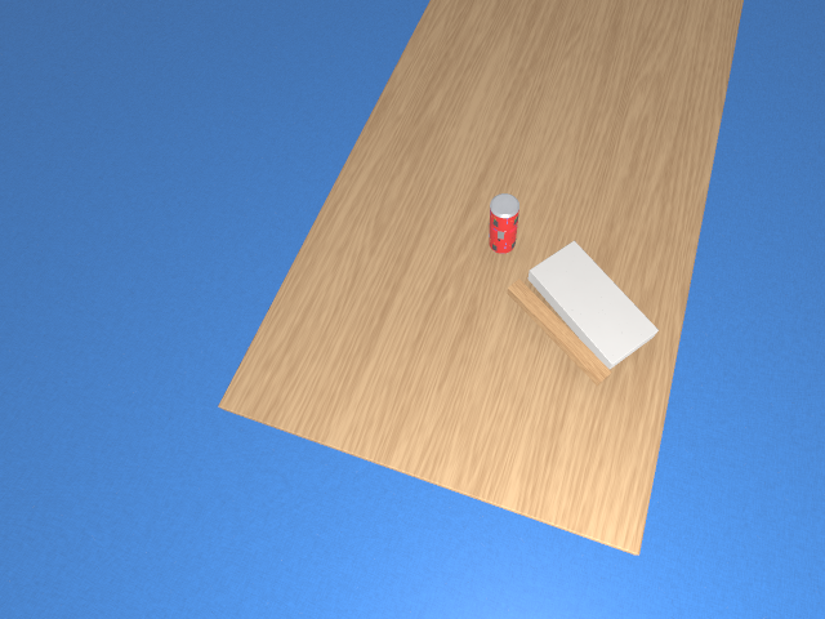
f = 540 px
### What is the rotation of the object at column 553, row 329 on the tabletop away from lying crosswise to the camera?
53 degrees

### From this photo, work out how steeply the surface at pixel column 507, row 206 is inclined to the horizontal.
1 degree

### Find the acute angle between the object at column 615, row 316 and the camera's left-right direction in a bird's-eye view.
57 degrees

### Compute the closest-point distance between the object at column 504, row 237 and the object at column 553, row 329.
7.1 centimeters

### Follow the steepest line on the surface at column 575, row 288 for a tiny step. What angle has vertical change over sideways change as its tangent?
0 degrees

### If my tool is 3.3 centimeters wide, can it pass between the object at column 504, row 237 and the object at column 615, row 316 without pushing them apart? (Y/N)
Y

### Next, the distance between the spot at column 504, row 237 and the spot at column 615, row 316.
24.9 centimeters

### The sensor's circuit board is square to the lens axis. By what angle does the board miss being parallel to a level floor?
25 degrees

